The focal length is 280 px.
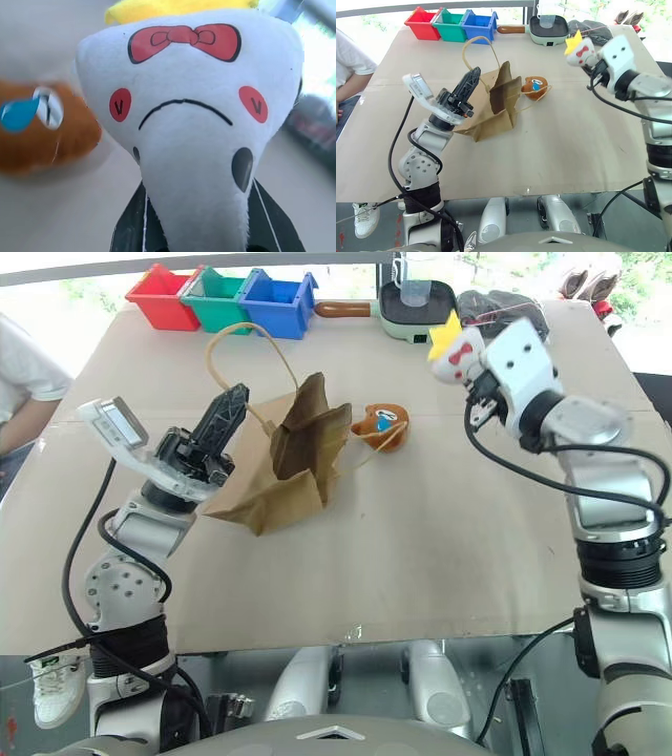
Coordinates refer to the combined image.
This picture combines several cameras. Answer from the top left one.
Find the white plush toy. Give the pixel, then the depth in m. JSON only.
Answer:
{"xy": [189, 109], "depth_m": 0.065}

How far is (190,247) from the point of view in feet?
0.19

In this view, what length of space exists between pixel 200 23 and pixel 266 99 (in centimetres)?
3.4

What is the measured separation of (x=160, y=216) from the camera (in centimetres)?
6.1

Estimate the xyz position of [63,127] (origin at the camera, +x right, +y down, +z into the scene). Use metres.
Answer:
(-0.078, 0.001, 0.212)

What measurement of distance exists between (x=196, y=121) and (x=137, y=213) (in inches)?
0.99

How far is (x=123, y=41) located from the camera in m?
0.09

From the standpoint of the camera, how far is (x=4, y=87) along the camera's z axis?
0.674ft

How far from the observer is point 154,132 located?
66 millimetres

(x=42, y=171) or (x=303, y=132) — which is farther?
(x=303, y=132)

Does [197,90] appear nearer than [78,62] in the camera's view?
Yes

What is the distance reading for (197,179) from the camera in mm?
58

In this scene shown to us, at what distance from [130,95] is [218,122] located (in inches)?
1.18

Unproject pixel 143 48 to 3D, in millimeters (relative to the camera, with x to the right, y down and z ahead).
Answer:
(-8, -24, 87)

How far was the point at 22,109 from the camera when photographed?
0.20 metres

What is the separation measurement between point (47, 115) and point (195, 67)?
0.16 metres

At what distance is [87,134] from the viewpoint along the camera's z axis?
0.731 feet

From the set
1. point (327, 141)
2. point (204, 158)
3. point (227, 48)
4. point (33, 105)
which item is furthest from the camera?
point (327, 141)
